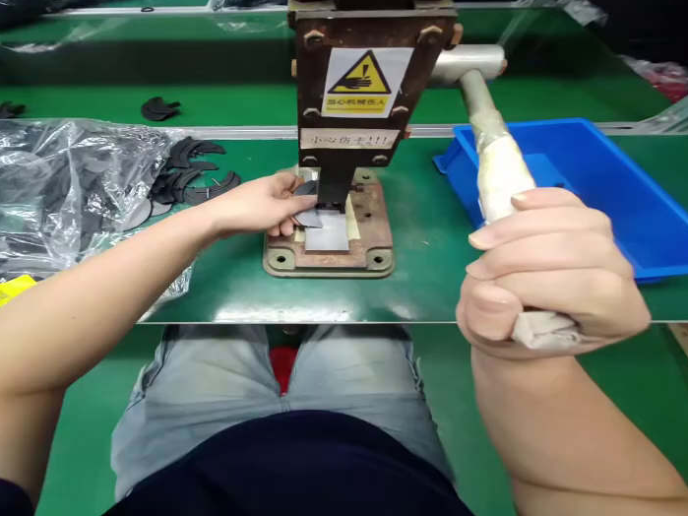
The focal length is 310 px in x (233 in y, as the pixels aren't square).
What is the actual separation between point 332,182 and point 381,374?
403 mm

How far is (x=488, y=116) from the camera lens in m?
0.21

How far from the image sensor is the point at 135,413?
426 mm

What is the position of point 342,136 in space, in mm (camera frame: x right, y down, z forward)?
(-1, -121, 225)

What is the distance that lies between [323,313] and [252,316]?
8.5cm

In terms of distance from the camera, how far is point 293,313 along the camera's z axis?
1.280 ft

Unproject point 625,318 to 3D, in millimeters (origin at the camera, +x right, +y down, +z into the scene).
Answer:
(111, 30, 153)

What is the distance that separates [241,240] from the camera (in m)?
0.42

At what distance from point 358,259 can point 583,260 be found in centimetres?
25.2

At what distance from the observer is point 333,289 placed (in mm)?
412

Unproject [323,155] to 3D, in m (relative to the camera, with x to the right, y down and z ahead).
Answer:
(-0.017, -0.114, 0.252)

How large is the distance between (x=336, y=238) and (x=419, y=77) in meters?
0.24

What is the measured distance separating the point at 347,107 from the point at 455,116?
953 mm

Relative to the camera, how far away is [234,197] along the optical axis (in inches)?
11.47

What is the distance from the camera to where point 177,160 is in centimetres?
46.1

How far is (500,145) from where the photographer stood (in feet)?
0.66

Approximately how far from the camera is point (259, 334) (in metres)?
0.59
